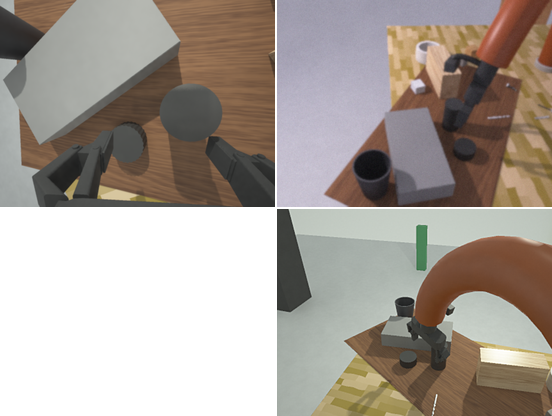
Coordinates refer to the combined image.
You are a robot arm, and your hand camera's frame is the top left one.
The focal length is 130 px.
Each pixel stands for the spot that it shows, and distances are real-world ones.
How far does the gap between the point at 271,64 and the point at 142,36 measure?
163mm

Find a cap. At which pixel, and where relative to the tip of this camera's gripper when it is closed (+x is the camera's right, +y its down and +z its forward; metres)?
(128,142), offset (-0.035, 0.017, 0.057)

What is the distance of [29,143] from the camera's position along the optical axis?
270mm

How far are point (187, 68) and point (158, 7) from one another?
98 millimetres

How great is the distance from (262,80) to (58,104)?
0.884 feet

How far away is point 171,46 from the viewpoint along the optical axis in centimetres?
13.6

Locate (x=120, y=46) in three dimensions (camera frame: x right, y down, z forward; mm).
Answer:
(-20, -67, 150)

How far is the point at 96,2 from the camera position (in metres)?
0.153

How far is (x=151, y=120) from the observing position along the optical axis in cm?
20.1

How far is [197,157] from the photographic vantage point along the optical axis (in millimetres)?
188

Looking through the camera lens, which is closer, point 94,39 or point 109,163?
point 94,39

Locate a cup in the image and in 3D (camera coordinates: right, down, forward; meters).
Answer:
(16, 36), at (-0.168, -0.093, 0.178)

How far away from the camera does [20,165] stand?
164.1cm

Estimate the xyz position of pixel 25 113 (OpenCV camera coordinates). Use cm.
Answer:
(-17.1, 1.6, 19.6)

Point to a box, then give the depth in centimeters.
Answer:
(89,62), 16.2 centimeters

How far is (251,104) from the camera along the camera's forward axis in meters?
0.166

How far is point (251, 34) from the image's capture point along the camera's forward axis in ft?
0.524

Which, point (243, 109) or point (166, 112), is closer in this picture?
point (166, 112)

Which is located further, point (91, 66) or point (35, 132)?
point (35, 132)

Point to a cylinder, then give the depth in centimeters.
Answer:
(190, 112), 10.7 centimeters

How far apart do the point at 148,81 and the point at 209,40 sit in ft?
0.320
